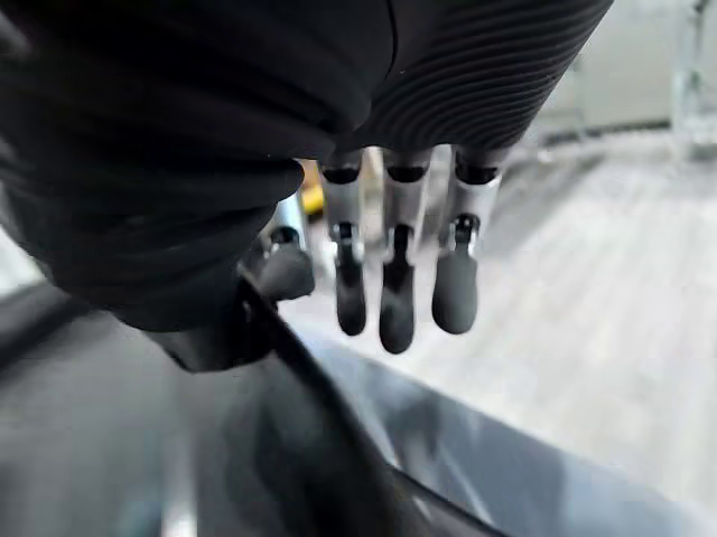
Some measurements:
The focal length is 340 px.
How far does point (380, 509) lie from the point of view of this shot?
About 82 millimeters
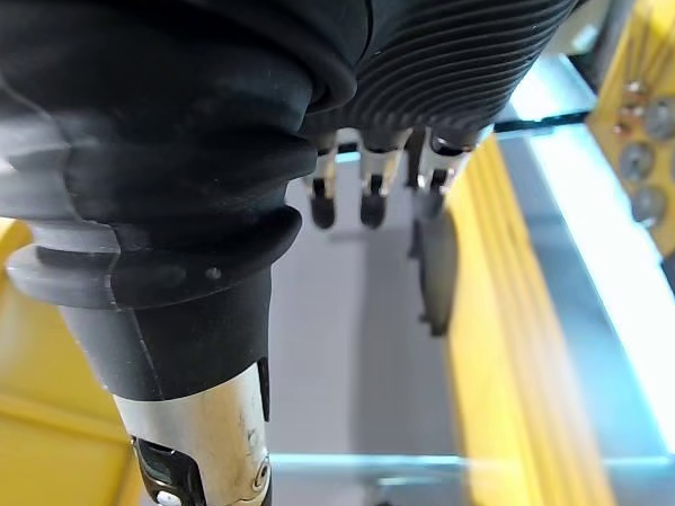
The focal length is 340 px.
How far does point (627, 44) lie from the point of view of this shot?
About 694 millimeters
